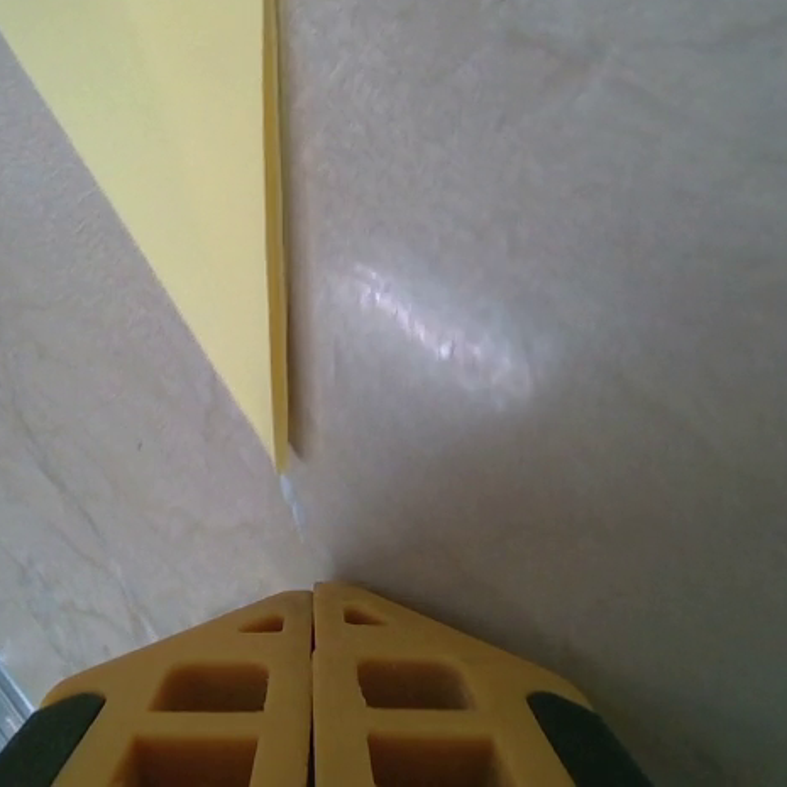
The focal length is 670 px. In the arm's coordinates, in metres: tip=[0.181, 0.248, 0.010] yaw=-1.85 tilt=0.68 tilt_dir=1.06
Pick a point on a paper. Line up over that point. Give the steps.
Paper: at (153, 66)
Spot straight below the gripper: (330, 606)
Gap right in the picture ≈ -0.028 m
Gap up in the picture ≈ 0.073 m
Picture right, in the arm's axes = (cos(yaw), sin(yaw)) = (cos(-1.85), sin(-1.85)) = (-0.276, -0.961)
Picture up, in the arm's axes = (-sin(yaw), cos(yaw)) = (0.961, -0.276)
Move = gap right × picture right + gap up × picture up = -0.028 × (-0.276, -0.961) + 0.073 × (0.961, -0.276) = (0.078, 0.007) m
Goal = tip + move = (0.181, 0.248) + (0.078, 0.007) = (0.259, 0.255) m
Distance to move = √(0.078² + 0.007²) = 0.078 m
Lined up before the move (within 0.02 m)? 0.078 ≥ 0.02, so no
